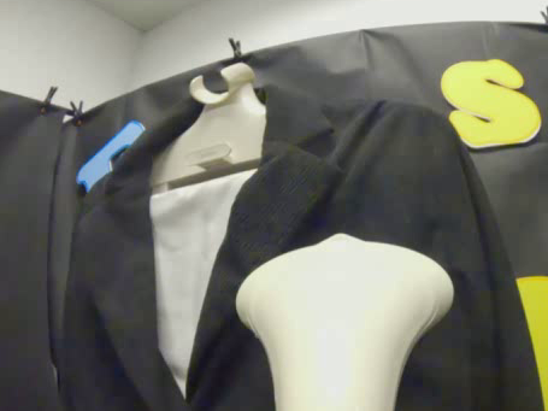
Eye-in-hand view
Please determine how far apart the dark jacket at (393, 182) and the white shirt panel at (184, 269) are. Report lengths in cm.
They're about 18.2 centimeters apart.
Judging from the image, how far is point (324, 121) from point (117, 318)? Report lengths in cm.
Straight line: 24.8 centimeters.
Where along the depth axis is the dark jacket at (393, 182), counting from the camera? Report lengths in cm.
27.4 centimeters or so.
